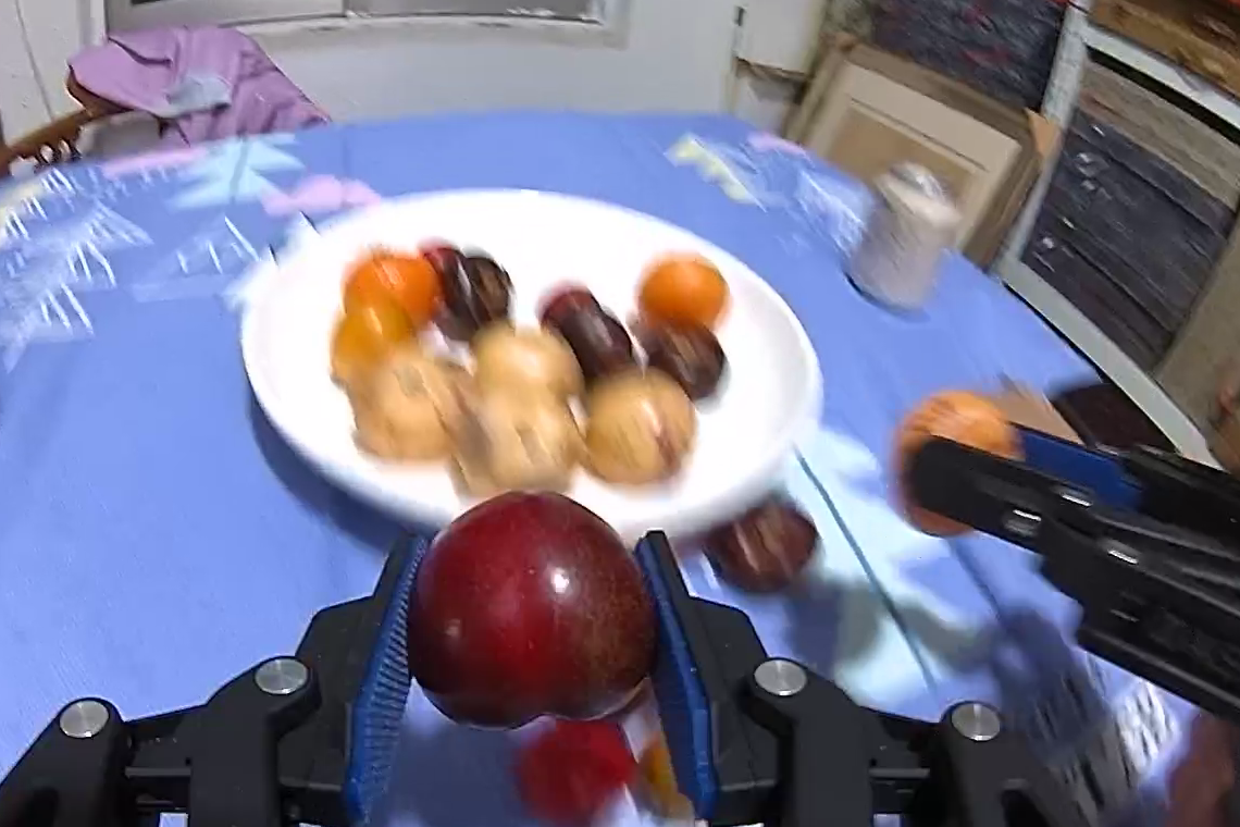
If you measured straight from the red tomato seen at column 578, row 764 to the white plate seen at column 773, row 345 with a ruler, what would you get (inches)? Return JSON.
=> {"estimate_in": 8.9}
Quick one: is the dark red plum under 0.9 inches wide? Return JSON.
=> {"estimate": false}
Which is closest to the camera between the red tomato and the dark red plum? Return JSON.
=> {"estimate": "dark red plum"}
